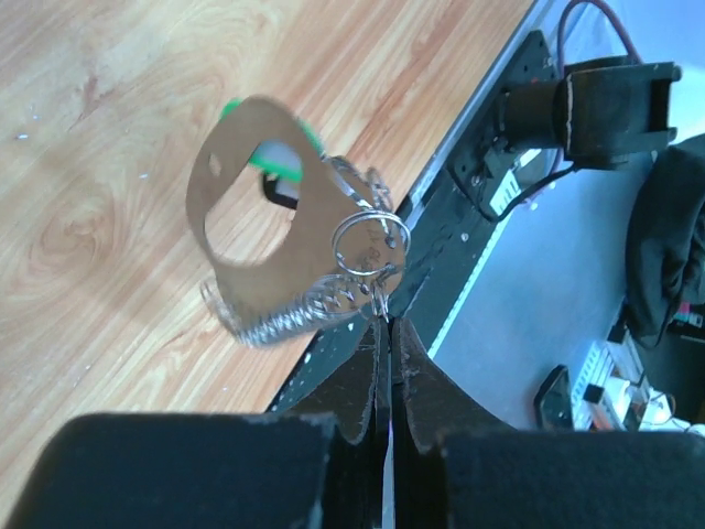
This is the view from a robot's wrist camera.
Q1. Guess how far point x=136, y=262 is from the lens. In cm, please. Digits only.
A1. 27.2

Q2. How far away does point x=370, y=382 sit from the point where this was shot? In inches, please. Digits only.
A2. 3.6

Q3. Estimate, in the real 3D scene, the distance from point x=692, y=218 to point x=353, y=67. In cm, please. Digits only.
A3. 60.4

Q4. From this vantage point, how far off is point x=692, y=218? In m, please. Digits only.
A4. 0.666

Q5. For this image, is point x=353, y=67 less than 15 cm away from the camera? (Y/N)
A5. N

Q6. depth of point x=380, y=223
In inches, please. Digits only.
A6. 5.7

